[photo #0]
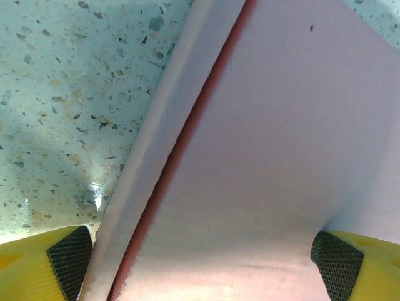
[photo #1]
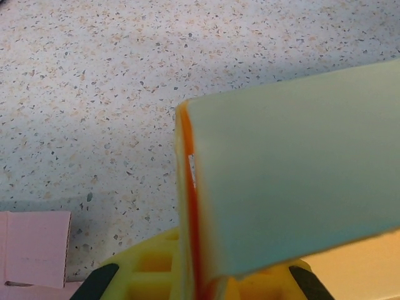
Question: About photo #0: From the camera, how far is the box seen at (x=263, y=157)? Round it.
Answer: 10 cm from the camera.

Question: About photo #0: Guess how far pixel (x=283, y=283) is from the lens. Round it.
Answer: It's about 13 cm away.

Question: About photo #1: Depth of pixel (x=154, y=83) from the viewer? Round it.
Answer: Roughly 18 cm from the viewpoint.

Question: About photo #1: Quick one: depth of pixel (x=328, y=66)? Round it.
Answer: That's 18 cm.

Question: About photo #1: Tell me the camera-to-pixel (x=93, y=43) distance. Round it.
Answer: Estimated at 19 cm.

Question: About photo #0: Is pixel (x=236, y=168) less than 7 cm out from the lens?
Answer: nope

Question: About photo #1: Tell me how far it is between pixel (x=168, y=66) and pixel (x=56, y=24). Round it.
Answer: It comes to 11 cm.

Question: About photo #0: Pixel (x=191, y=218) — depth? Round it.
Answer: It's 10 cm away.

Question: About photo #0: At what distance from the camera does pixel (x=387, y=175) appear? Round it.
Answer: 13 cm from the camera.

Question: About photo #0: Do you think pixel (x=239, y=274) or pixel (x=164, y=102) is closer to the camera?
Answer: Pixel (x=164, y=102) is closer to the camera.

